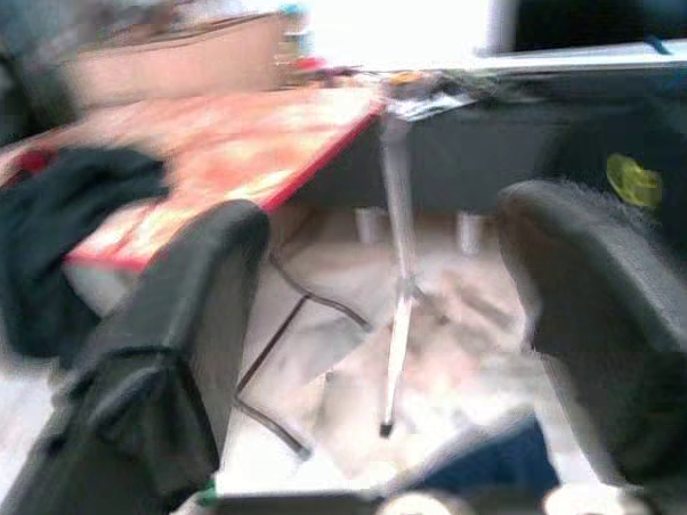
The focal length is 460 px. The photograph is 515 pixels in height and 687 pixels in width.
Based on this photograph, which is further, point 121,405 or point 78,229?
point 78,229

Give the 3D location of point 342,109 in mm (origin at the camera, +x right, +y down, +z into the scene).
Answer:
(-1, -321, 1001)

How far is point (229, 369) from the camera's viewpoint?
83 millimetres

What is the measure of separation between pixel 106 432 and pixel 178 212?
1.998 feet

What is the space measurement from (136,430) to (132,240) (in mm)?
606

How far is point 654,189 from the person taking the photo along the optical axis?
2.483 feet

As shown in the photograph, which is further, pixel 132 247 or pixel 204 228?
pixel 132 247

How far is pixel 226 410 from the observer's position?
0.272 ft

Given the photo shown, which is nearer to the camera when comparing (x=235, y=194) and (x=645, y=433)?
(x=645, y=433)

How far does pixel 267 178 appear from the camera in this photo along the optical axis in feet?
2.237

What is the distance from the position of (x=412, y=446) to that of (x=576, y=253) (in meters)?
1.088

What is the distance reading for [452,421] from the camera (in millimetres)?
1102

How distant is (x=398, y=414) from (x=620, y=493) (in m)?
1.135

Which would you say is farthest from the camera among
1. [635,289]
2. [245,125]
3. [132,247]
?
[245,125]

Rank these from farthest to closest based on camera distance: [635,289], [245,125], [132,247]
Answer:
[245,125] → [132,247] → [635,289]

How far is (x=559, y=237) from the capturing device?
76mm

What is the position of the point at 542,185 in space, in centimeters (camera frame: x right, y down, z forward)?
(4.0, -1.5, 9.3)

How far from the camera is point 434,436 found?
1.072m

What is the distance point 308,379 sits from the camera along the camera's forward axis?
1286mm

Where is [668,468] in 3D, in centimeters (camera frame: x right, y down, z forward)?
(5.3, 3.5, 7.5)

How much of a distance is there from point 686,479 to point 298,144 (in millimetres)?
783

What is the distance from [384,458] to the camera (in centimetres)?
104.2
